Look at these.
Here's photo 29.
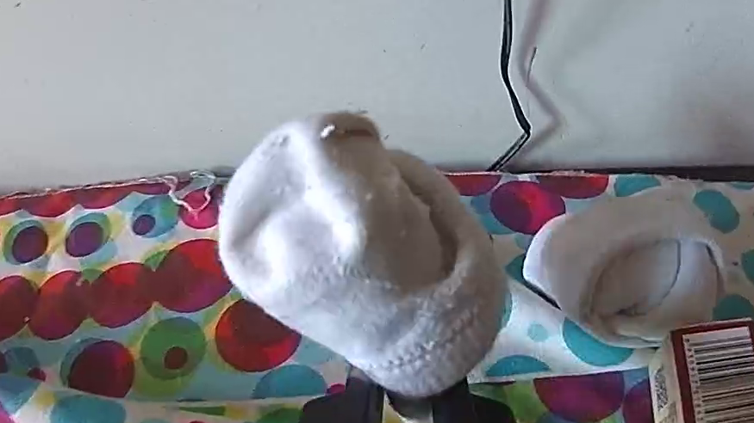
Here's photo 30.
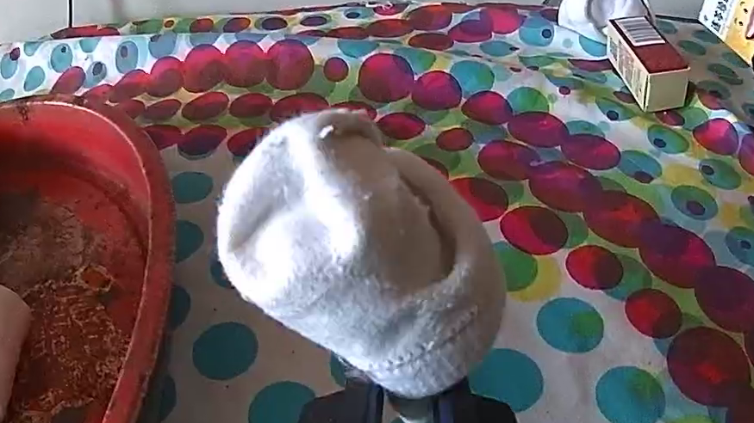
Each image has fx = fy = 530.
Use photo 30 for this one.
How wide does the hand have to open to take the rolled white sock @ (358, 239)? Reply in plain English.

38 millimeters, roughly.

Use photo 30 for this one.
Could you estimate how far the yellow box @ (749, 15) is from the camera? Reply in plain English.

I'd say 265 millimeters.

